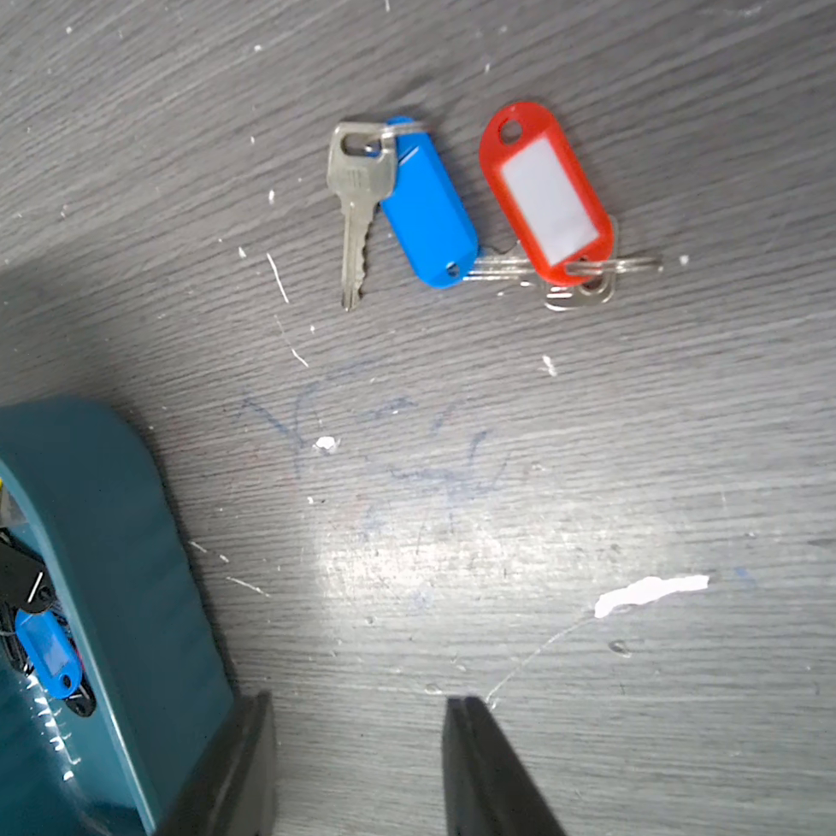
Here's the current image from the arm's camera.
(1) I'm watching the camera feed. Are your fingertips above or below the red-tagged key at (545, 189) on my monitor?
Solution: below
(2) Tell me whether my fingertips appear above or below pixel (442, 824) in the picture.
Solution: above
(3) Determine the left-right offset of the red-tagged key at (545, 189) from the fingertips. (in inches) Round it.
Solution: 2 in to the right
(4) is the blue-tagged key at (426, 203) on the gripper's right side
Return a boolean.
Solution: true
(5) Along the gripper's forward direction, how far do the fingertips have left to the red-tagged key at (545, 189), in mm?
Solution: ~100 mm
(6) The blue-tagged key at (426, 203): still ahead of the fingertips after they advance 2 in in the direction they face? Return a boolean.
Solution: true
